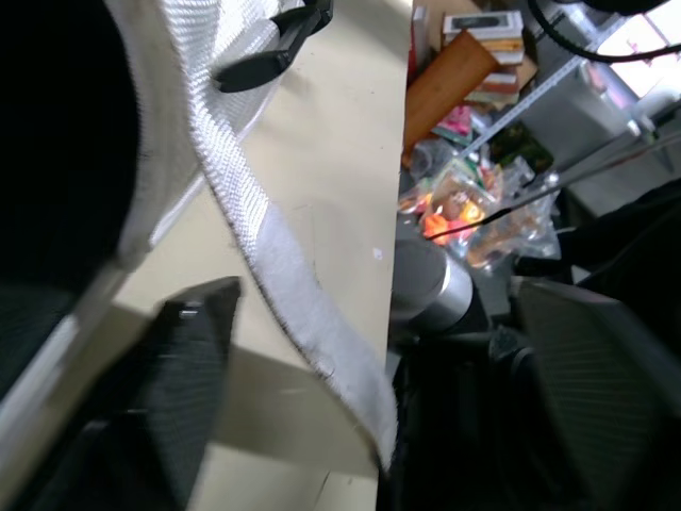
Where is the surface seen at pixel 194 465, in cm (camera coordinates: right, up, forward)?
(-2.6, -3.7, 7.2)

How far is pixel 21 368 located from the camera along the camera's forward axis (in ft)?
0.233

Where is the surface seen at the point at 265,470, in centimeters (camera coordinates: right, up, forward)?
(-1.8, -4.9, 9.5)

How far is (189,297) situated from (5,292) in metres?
0.030

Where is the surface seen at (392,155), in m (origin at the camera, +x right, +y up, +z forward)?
(0.023, 0.045, 0.189)

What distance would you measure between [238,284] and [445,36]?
4.228 ft

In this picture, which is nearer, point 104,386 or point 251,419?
point 104,386

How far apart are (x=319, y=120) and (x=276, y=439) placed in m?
0.122

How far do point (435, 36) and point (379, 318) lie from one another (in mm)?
1306

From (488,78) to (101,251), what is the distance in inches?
51.09

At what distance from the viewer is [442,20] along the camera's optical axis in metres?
1.207

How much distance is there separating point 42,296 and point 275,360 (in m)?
0.054

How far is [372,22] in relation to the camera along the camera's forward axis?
0.800ft

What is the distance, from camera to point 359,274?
142mm

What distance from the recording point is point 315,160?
0.513 feet

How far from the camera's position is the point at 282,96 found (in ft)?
0.534

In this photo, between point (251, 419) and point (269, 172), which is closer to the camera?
point (251, 419)

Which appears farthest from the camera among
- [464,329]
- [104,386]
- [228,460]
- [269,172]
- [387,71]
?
[464,329]

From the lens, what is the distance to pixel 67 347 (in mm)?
80

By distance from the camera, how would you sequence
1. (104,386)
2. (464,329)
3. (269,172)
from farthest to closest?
1. (464,329)
2. (269,172)
3. (104,386)

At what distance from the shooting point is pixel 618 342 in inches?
2.67

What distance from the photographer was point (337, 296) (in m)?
0.129

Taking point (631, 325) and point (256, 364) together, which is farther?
point (256, 364)
